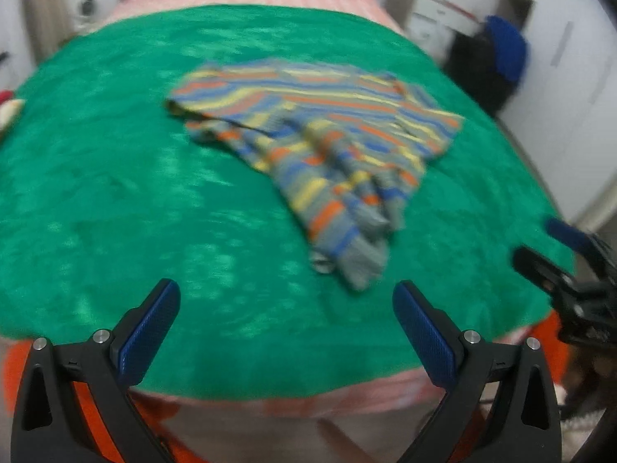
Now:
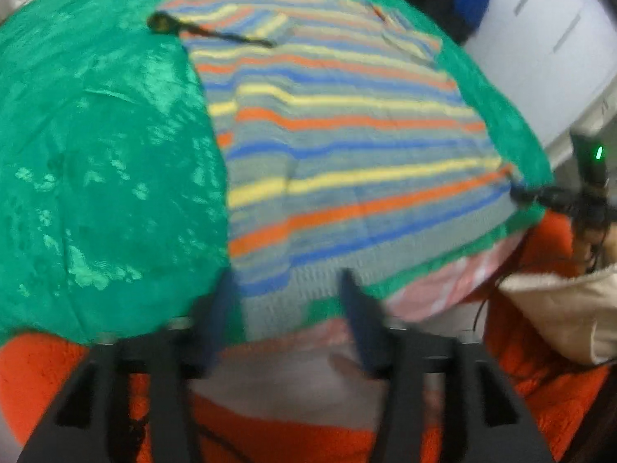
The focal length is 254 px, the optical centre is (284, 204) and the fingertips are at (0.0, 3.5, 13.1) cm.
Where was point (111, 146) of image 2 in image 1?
[119, 228]
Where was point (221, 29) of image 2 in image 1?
[227, 117]
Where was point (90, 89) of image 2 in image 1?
[109, 170]
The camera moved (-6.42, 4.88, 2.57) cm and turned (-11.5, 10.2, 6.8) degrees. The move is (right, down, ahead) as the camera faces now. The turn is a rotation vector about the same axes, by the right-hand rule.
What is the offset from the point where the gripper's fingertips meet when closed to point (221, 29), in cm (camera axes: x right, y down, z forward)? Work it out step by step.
Same point in image 1: (227, 117)
Lens distortion: too large to triangulate
Estimated depth: about 21.8 cm
Right of the camera: about -6.7 cm
Down from the camera: about -18.6 cm
Offset = (right, down, depth) - fingertips = (-6.7, -18.6, 21.8) - (0.0, 3.5, 13.1) = (-6.7, -22.1, 8.7) cm
Would the fingertips close on that exact spot? no
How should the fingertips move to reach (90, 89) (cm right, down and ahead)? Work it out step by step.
Same point in image 1: (109, 170)
Lens distortion: too large to triangulate
Estimated depth: about 17.0 cm
Right of the camera: about -18.5 cm
Down from the camera: about -10.9 cm
Offset = (right, down, depth) - fingertips = (-18.5, -10.9, 17.0) - (0.0, 3.5, 13.1) = (-18.5, -14.4, 3.9) cm
Would the fingertips close on that exact spot? no
